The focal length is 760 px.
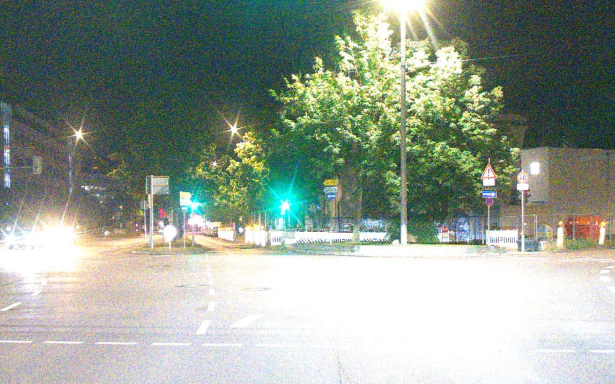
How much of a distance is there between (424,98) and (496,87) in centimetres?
719

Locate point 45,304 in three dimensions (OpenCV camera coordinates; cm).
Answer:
(-508, 208, 1492)

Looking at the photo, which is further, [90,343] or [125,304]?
[125,304]

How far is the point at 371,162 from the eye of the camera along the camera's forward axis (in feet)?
127

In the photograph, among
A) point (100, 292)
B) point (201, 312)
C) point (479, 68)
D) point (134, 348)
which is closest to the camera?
point (134, 348)

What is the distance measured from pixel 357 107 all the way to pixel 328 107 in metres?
1.66

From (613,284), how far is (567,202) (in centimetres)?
5855

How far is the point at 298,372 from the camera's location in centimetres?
774

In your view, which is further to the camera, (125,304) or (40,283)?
(40,283)

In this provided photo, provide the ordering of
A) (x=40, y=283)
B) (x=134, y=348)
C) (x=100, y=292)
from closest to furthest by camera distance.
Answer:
(x=134, y=348), (x=100, y=292), (x=40, y=283)

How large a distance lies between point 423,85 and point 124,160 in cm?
2670

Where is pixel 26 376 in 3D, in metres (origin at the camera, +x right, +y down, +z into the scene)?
(-2.85, 1.79, 7.81)

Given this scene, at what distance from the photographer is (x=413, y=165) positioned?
141ft

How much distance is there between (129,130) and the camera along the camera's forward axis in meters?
58.3

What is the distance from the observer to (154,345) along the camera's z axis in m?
9.74

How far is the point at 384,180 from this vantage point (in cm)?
4031

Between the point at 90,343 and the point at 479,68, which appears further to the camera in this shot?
the point at 479,68

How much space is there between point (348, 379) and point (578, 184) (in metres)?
71.3

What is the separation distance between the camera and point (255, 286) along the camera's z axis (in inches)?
729

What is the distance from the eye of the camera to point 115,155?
60449 mm

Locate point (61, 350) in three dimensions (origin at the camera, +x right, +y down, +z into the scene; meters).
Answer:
(-3.02, 1.85, 9.40)

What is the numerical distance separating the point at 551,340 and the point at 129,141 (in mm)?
53020

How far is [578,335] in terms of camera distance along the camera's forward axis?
404 inches
